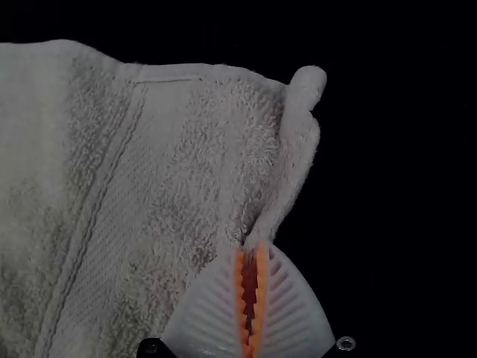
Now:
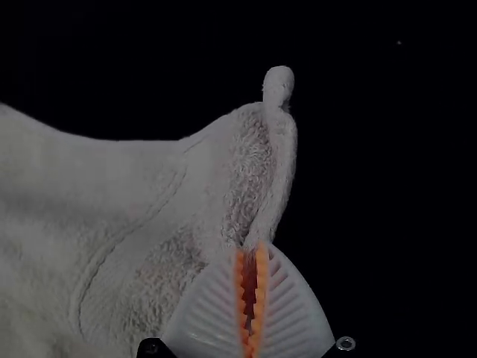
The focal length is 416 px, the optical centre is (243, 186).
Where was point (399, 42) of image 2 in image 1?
out of view
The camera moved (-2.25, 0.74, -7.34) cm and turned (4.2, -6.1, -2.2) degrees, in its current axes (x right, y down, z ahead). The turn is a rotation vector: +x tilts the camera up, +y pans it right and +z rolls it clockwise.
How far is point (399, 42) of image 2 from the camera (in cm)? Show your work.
Same point in image 1: out of view, so can't triangulate
Estimated depth ≈ 24.3 cm
